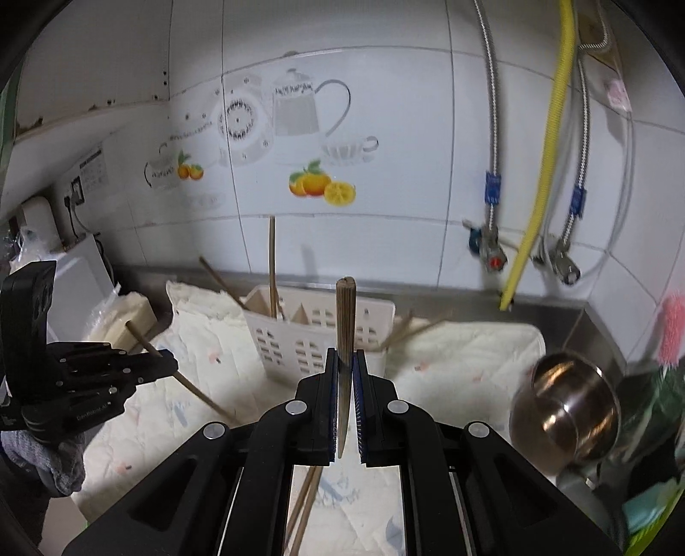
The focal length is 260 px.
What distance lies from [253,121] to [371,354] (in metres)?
0.37

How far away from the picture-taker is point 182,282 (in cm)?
48.2

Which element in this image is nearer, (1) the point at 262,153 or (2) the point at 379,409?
(2) the point at 379,409

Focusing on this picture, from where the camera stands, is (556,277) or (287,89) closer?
(287,89)

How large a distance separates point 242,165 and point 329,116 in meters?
0.16

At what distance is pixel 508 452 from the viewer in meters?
0.05

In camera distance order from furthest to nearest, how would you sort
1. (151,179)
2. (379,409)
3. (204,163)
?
(151,179), (204,163), (379,409)

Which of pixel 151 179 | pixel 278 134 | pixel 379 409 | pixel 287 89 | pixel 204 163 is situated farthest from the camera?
pixel 151 179

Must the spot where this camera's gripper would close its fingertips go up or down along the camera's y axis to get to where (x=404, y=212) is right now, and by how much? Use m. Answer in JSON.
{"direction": "up", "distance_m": 0.148}

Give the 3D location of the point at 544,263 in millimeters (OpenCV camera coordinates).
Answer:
(323, -44, 327)

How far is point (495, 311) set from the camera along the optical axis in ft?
1.25

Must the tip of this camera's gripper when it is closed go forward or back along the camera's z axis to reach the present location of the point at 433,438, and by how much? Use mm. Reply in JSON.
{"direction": "back", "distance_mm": 68}

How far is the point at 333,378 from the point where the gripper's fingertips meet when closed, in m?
0.03

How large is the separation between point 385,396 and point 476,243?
33.1cm

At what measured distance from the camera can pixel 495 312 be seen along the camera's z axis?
15.00 inches

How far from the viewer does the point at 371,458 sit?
2.51 inches

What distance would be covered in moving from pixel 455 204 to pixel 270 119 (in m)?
0.29

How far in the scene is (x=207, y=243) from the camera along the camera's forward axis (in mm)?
458

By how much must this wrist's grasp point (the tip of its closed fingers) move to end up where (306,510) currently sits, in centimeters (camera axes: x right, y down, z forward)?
(-4.2, 22.0, 9.6)

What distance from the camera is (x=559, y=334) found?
1.211ft

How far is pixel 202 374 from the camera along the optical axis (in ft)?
1.33

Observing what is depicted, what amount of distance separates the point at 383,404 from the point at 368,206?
322mm

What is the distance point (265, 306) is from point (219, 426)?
32.0cm

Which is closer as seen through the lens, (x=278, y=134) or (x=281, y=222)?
(x=278, y=134)

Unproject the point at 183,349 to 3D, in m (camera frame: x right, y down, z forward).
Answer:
(-0.312, 0.115, 0.445)

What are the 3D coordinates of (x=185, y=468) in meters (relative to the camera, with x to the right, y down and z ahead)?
(-0.041, 0.047, 0.048)

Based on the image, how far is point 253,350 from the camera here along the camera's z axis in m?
0.46
